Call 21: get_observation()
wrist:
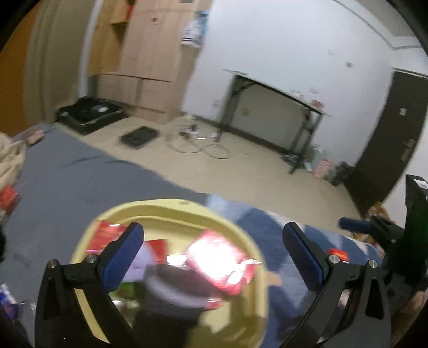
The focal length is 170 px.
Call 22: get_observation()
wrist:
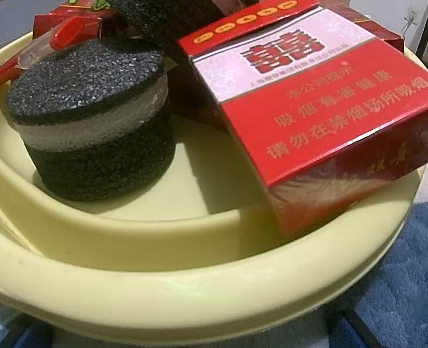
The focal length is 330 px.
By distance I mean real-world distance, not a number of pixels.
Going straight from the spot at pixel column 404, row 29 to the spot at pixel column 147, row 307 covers 2.0 meters.
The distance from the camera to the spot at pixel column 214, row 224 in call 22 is 0.1 meters.
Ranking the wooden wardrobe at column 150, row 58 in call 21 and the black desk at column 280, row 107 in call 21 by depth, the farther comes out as the black desk.
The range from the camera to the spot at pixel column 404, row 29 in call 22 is 1.5 meters.
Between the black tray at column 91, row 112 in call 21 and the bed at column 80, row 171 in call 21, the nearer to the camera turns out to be the bed.
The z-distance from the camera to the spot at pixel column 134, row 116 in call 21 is 1.6 meters.
